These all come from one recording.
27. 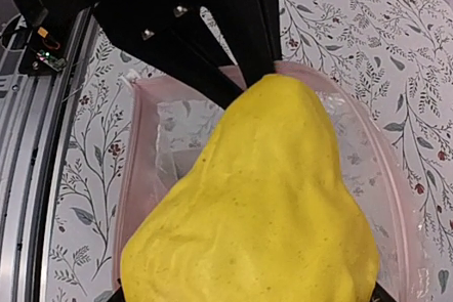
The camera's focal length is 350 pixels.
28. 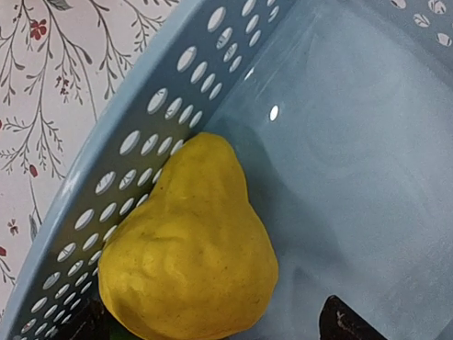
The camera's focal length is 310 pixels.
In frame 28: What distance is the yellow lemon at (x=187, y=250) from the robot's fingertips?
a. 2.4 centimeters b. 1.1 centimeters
a. 2.4 centimeters
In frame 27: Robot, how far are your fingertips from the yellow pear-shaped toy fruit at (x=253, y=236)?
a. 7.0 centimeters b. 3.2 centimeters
b. 3.2 centimeters
